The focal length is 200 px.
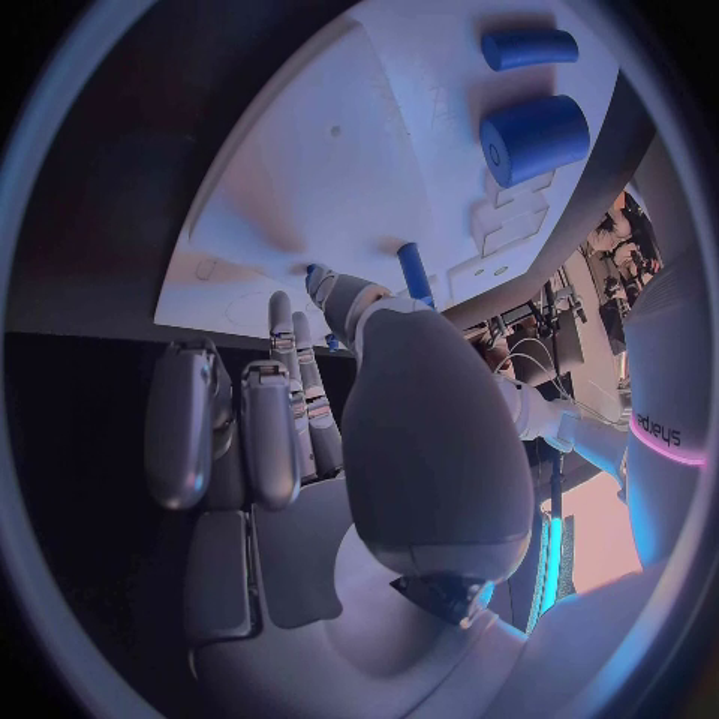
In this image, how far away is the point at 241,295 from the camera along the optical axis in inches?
6.21

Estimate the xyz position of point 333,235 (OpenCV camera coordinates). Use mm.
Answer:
(-14, -67, 129)

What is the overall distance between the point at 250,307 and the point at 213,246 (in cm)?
8.7

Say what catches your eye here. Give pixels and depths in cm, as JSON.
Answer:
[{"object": "small blue pin", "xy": [415, 270], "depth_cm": 13.7}]

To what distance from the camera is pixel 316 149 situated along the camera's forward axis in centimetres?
7.4

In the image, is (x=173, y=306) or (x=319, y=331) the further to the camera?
(x=319, y=331)

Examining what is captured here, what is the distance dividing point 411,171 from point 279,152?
0.074 metres

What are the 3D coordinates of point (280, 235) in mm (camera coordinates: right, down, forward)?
(-45, -61, 112)

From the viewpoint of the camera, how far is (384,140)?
7.7cm

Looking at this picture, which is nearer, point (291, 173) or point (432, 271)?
point (291, 173)

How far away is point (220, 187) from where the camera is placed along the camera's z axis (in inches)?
2.70

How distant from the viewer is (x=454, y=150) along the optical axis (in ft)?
0.279

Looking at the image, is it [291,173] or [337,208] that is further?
[337,208]

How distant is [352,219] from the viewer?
12.1cm

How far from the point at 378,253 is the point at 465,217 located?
8.1 centimetres

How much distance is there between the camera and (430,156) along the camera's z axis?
3.48 inches

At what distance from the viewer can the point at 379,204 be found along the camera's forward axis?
4.54 inches

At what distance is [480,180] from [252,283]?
0.186m
